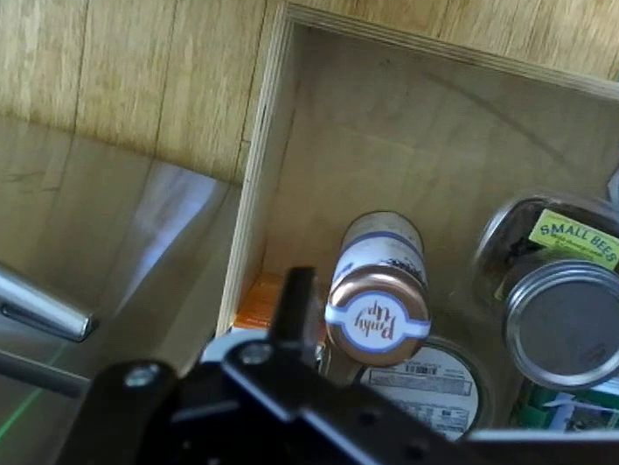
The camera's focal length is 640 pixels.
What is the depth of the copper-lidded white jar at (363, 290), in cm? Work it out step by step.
True size ≈ 6.3 cm
Edges: (328, 295), (426, 283)
Apparent size = √((426 − 328)² + (295 − 283)²) = 99 px
Distance from the camera = focal length × true size / apparent size = 640 × 6.3 / 99 = 40.7 cm
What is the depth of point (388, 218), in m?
0.51
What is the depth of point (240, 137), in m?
1.06
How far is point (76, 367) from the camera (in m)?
0.51
